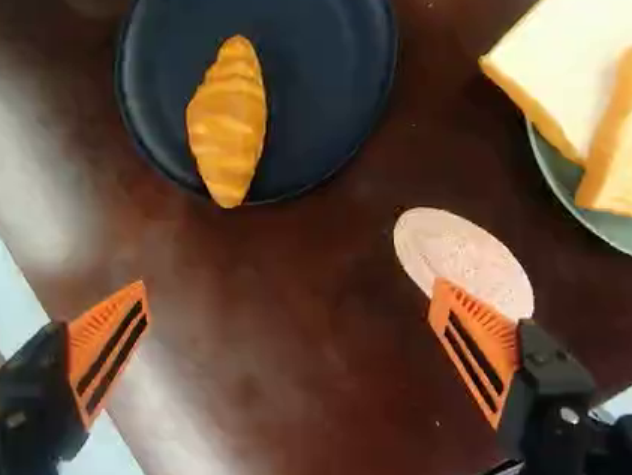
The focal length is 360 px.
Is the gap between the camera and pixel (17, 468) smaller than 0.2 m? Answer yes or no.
Yes

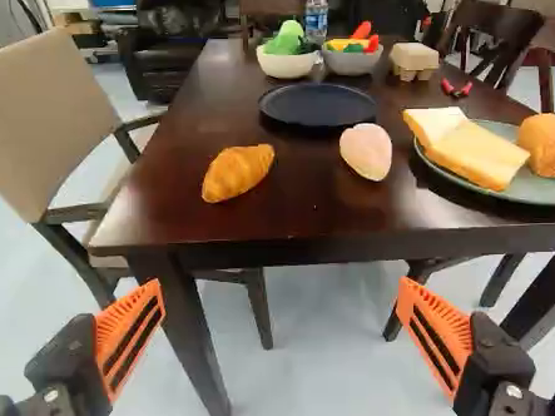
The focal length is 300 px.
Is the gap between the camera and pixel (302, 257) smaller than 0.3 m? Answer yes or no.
No

